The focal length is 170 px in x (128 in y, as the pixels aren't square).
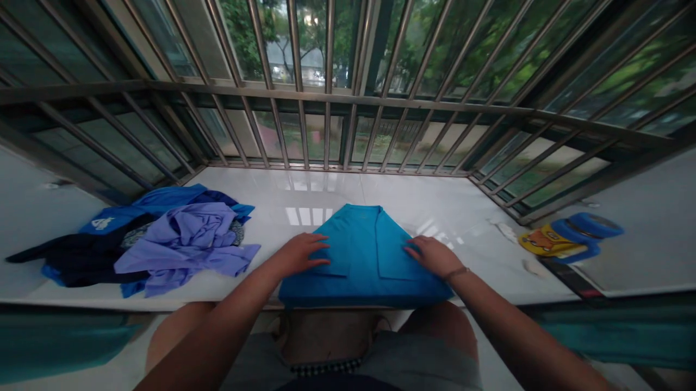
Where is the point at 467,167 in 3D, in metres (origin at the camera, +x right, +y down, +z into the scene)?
(0.715, -0.171, 0.969)

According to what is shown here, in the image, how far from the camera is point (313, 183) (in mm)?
998

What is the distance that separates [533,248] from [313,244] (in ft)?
2.42

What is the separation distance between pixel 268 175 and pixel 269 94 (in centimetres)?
50.3

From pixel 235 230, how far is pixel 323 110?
68.7cm

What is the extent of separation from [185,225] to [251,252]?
7.84 inches

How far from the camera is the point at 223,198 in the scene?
2.210ft

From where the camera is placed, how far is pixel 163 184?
68.3 centimetres

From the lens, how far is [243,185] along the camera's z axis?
104.5 cm

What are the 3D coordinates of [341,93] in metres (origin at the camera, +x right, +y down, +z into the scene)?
(-0.007, -0.459, 0.604)

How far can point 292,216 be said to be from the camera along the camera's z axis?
4.454ft

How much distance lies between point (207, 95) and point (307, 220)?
1136 millimetres

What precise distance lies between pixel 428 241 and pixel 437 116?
657mm

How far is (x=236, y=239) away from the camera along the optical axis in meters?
0.53

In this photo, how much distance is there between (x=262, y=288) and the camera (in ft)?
1.08

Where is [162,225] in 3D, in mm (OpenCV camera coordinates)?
(-439, 115, 410)

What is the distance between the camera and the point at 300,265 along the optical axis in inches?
16.03

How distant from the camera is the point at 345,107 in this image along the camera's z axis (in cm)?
67.6
